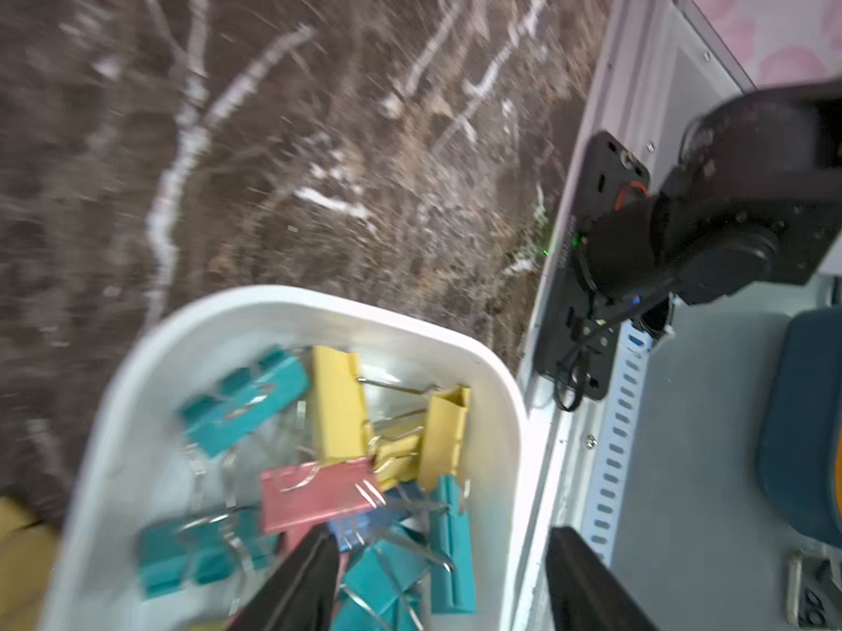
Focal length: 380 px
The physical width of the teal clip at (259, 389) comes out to 2.5 cm.
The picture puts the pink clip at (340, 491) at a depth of 17.0 cm.
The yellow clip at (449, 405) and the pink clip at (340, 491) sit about 6.4 cm from each other.
